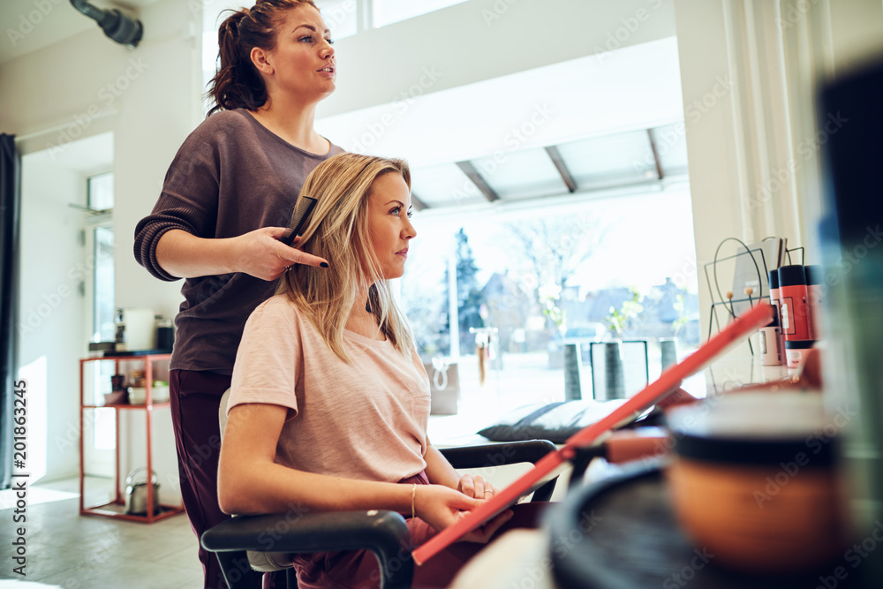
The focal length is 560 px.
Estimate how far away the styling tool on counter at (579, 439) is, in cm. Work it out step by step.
Endpoints: (415, 562), (771, 305)
Physical size: about 25.5 cm
Size in the image = sqrt((771 - 415)^2 + (562 - 305)^2) = 439 px
Depth = focal length * physical size / size in the image = 560 * 25.5 / 439 = 32.5 cm
